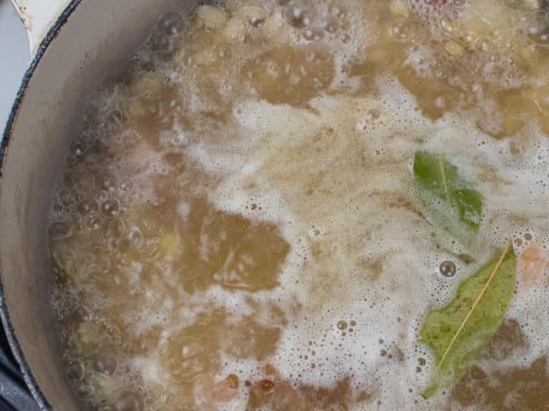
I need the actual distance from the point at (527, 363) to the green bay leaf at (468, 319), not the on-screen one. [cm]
3.0
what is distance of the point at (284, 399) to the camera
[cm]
44.5
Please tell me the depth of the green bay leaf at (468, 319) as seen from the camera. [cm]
44.9
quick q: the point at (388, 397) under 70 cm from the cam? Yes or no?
yes
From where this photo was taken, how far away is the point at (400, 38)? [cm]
47.8
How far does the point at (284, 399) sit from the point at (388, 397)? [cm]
4.2
